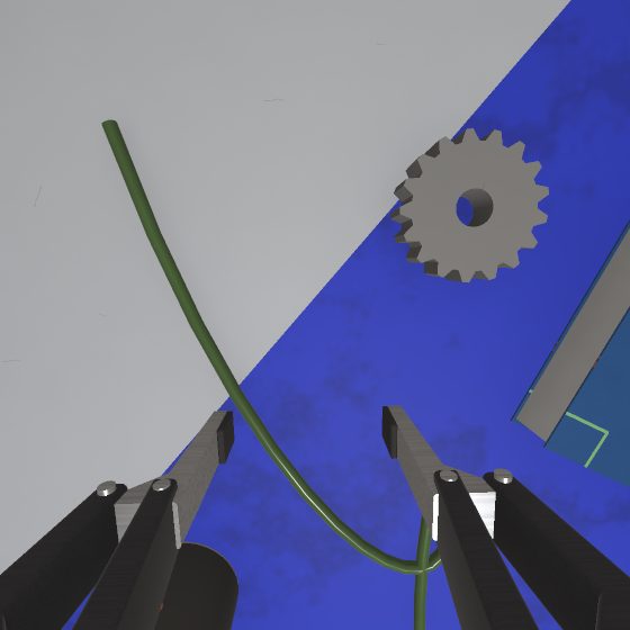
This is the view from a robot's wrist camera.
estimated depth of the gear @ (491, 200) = 15 centimeters
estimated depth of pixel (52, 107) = 15 centimeters
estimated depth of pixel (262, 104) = 16 centimeters
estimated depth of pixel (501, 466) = 18 centimeters
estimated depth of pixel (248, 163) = 16 centimeters
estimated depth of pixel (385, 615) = 19 centimeters
